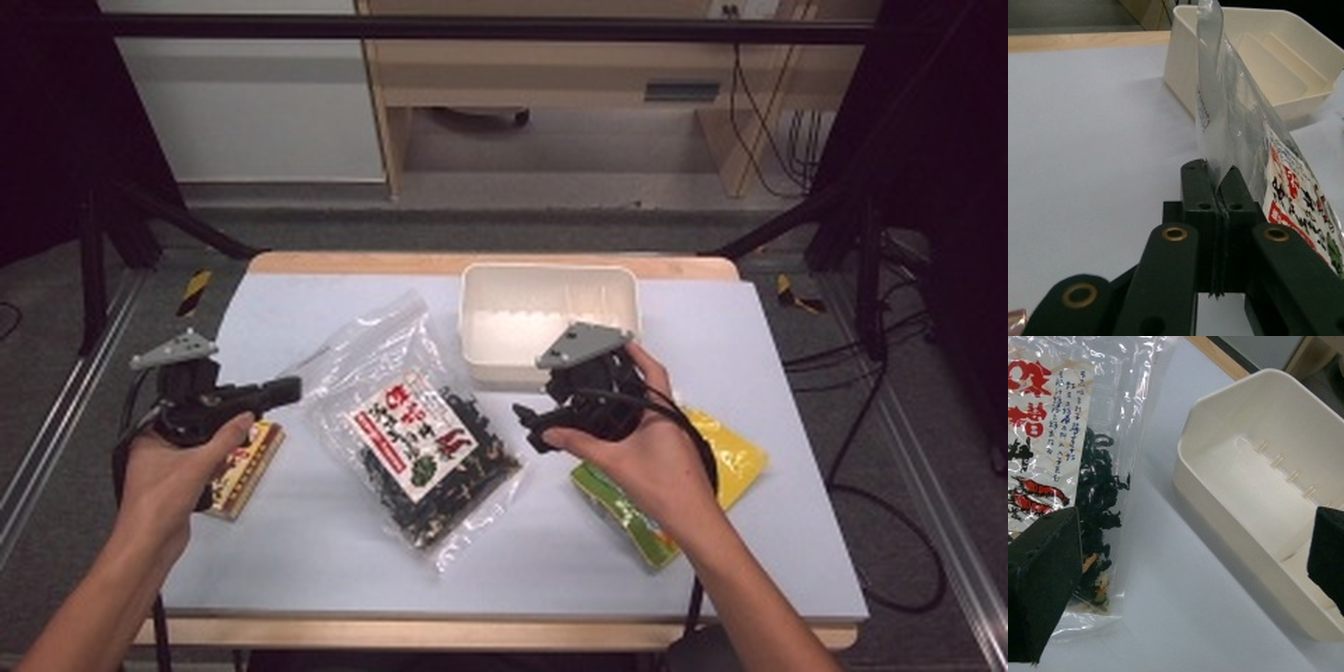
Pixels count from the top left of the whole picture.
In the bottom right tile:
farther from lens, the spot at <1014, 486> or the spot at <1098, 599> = The spot at <1098, 599>
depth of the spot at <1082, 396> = 8.2 inches
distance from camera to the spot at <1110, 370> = 8.4 inches
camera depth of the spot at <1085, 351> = 8.2 inches
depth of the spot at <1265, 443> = 14.0 inches
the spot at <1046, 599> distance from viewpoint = 2.8 inches
